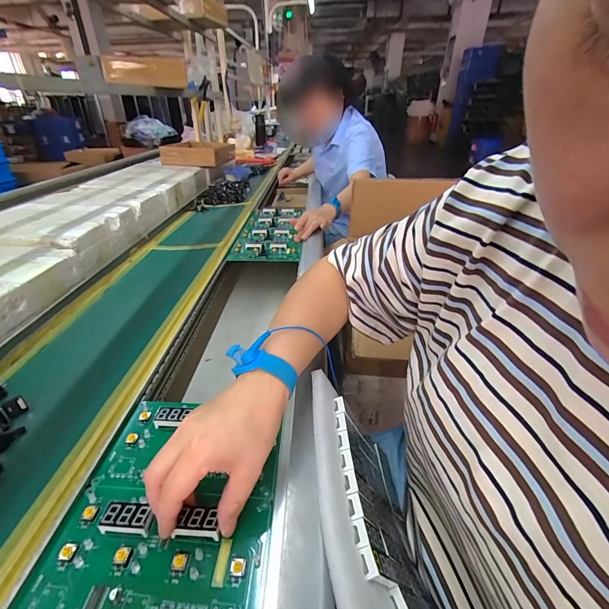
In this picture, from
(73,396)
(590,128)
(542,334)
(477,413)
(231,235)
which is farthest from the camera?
(231,235)

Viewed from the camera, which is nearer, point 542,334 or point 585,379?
point 585,379

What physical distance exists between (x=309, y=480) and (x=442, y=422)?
129 mm

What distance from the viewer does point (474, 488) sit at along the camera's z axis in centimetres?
23.0

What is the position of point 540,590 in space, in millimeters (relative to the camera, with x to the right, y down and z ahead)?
(122, 148, 181)

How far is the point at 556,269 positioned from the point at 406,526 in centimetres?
32.9

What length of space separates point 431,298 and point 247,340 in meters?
0.416

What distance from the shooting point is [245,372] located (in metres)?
0.302

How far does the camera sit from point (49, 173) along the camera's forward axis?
199.0cm

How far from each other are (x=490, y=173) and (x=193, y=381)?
49.3 cm

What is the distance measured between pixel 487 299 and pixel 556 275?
0.049m

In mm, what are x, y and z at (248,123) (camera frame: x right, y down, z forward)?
(-374, -1180, 2156)

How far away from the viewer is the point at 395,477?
1.412ft

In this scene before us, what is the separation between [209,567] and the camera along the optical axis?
247 millimetres

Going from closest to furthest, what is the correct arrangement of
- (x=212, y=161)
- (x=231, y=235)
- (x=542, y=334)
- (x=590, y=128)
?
(x=590, y=128) < (x=542, y=334) < (x=231, y=235) < (x=212, y=161)

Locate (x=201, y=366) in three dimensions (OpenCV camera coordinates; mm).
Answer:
(-184, 109, 585)

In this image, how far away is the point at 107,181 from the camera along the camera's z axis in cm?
106.1

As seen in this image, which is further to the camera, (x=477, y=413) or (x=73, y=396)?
(x=73, y=396)

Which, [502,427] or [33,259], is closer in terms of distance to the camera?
[502,427]

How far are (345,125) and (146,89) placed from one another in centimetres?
63.9

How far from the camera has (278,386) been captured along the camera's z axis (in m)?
0.288

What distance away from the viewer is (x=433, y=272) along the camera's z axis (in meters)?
0.298

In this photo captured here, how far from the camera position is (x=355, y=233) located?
855 millimetres
